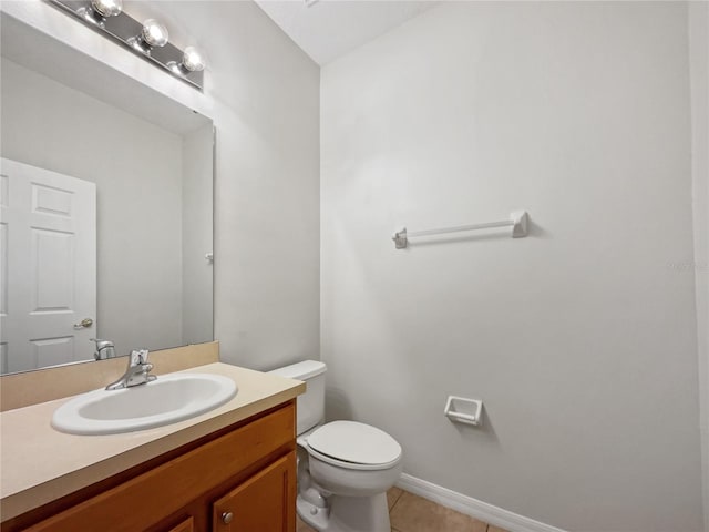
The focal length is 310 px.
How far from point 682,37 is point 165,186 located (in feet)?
6.62

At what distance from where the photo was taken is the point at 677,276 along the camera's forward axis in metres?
1.11

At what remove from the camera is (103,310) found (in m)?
1.05

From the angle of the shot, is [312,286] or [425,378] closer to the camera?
[425,378]

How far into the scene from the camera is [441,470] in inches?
61.9

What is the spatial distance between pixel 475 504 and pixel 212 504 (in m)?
1.30

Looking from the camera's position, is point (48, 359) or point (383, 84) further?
point (383, 84)

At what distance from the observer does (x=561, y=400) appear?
4.26 feet

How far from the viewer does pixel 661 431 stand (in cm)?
112

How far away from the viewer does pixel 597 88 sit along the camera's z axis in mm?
1248

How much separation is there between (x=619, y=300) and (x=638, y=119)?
2.30 feet

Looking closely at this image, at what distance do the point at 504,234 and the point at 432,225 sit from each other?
0.35m

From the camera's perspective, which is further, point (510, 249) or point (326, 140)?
point (326, 140)

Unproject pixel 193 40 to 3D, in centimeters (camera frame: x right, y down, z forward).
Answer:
(-71, -99, 134)

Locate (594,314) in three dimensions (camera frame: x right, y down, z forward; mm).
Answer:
(974, 196, 1241)

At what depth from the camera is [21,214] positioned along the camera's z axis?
2.90 feet

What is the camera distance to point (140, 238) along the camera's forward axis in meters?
1.16

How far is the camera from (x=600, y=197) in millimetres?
1231

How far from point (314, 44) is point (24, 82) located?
1485mm

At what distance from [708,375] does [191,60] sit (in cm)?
223

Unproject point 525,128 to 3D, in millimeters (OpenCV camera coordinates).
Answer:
(780, -629, 1393)

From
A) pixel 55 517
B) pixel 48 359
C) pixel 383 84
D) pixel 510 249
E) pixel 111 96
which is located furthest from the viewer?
pixel 383 84

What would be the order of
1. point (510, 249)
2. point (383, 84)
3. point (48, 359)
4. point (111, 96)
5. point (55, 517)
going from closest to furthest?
1. point (55, 517)
2. point (48, 359)
3. point (111, 96)
4. point (510, 249)
5. point (383, 84)
